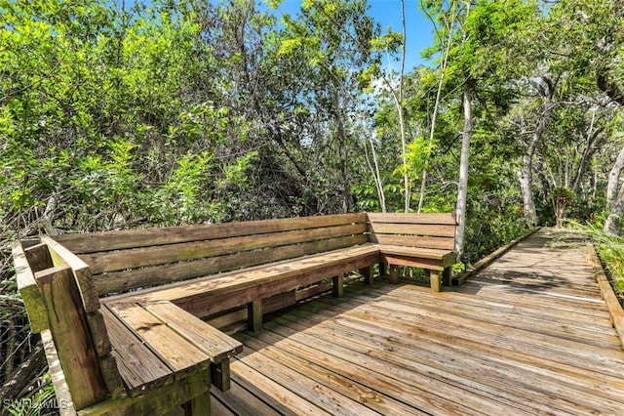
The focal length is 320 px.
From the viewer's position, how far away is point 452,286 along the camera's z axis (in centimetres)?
420

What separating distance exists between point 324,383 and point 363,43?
6.58 m

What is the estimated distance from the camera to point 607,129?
10.5m

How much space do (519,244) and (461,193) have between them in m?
3.44

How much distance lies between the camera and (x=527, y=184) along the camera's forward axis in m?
12.7

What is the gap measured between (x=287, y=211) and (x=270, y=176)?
0.79 m

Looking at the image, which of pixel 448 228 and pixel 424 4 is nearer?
pixel 448 228

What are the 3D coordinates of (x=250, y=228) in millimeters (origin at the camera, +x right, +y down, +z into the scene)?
(-648, 209, 3326)

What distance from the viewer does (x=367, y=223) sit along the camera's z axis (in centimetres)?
487

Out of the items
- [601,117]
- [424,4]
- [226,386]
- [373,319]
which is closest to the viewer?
[226,386]

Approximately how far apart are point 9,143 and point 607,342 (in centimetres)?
540

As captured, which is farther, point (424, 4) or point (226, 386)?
point (424, 4)

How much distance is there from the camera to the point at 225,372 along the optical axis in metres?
1.58

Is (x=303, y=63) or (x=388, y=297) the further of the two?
(x=303, y=63)

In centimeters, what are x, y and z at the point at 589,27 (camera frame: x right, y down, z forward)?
(421, -273, 482)

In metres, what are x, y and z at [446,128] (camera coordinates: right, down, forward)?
(3.10, -1.84, 7.35)

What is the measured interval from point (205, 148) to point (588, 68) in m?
6.71

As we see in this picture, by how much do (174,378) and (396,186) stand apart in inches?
204

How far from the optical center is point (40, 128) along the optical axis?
3.52m

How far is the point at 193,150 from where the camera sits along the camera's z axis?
491 centimetres

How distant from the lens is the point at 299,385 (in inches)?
81.2

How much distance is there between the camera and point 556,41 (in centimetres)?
522

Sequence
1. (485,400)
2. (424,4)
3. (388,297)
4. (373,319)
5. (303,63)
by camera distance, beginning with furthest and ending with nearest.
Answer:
(303,63)
(424,4)
(388,297)
(373,319)
(485,400)
